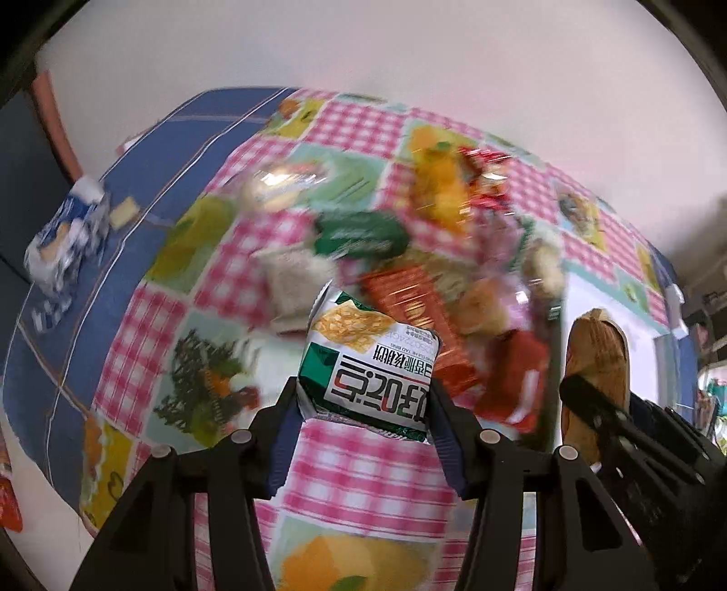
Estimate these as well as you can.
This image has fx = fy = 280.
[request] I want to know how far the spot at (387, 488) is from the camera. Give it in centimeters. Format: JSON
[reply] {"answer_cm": 16.9}
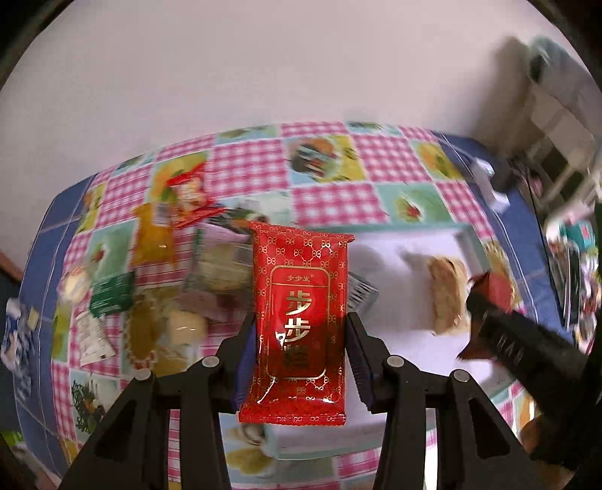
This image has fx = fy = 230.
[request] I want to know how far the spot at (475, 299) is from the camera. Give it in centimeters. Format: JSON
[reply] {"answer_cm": 14.4}
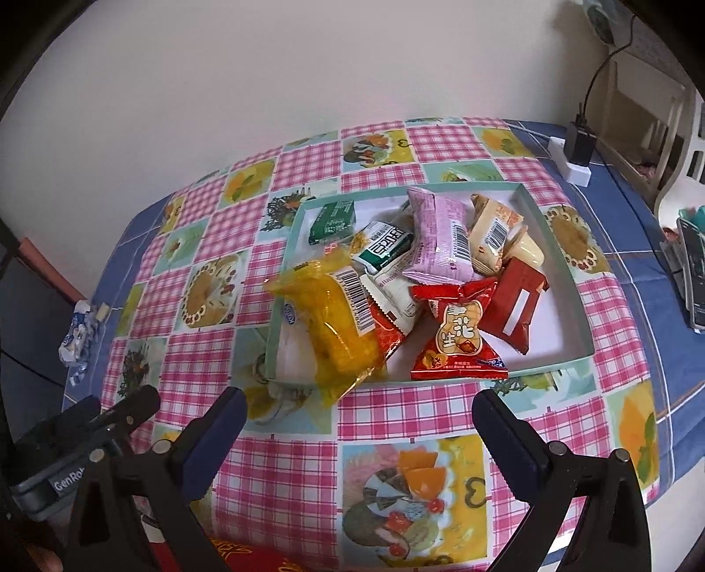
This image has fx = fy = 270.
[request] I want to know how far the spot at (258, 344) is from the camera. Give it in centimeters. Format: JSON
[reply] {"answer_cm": 27.5}
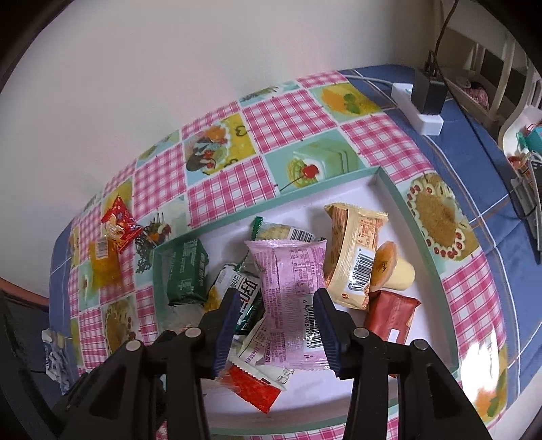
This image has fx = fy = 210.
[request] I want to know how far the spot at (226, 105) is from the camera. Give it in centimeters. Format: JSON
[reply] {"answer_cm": 34.1}
